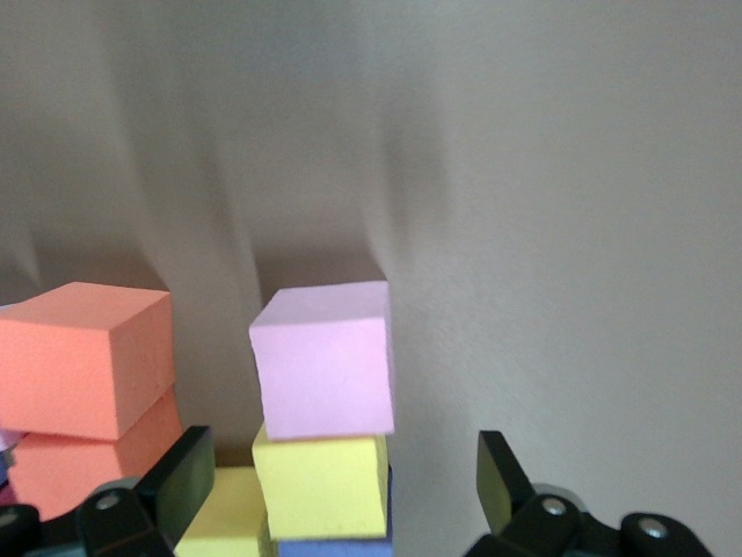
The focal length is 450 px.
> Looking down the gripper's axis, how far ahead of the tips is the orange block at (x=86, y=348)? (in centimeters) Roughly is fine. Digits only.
4
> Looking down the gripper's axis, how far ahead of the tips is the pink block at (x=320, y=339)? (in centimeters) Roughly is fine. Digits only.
3
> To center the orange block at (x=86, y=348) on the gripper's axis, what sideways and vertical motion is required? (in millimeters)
left by 124, up by 28
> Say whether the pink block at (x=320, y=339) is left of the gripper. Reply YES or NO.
YES.
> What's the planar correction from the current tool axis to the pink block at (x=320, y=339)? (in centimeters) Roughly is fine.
left by 1, up by 4
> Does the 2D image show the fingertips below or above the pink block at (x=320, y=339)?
Below.
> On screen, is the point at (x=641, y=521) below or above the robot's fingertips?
Below.
